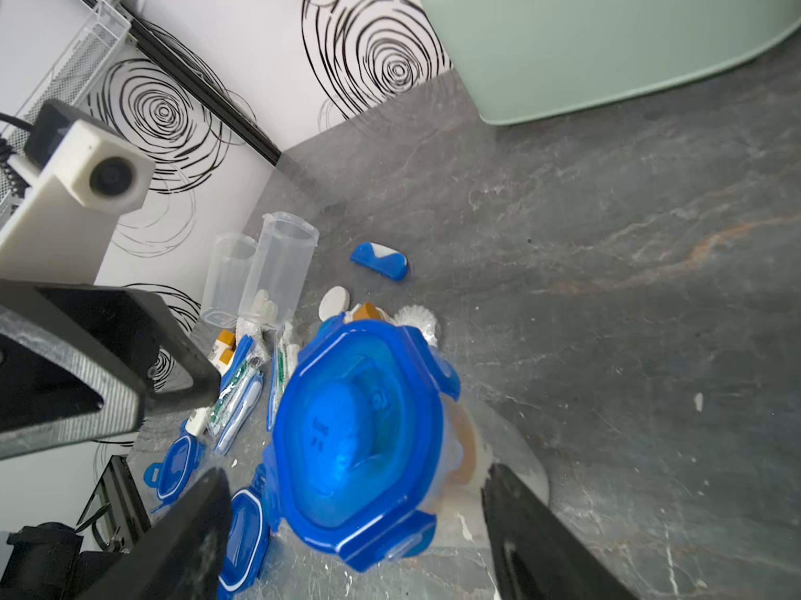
[request] how far away is the blue lid at 355,433 from the camera in this shot
Options: 23 mm | 41 mm | 137 mm | 75 mm
[reply] 137 mm
[request] Check whether the end effector's approach axis comes within 49 mm of the blue lid at 355,433.
Options: No | Yes
[reply] Yes
